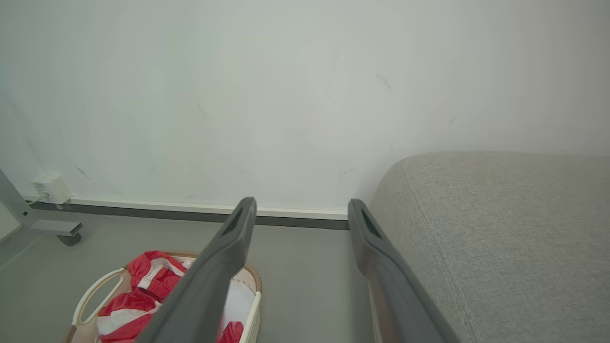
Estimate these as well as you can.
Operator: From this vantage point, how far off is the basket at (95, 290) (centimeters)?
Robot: 40.1 centimeters
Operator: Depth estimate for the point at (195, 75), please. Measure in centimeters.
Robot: 52.1 centimeters
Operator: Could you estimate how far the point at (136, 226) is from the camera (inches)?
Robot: 30.5 inches
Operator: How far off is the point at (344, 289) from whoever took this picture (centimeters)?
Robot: 57.1 centimeters
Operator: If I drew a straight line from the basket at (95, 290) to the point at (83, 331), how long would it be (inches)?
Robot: 2.6 inches
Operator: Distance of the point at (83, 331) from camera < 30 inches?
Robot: yes
